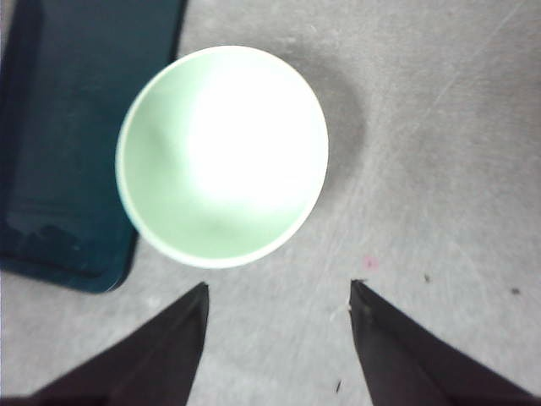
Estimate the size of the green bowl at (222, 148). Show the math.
Actual size ≈ 13.8 cm
Edges: (221, 46), (221, 267)
Size in the image = 267 - 46 = 221 px
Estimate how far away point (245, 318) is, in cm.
27.8
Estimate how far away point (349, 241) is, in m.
0.268
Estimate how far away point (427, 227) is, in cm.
25.8
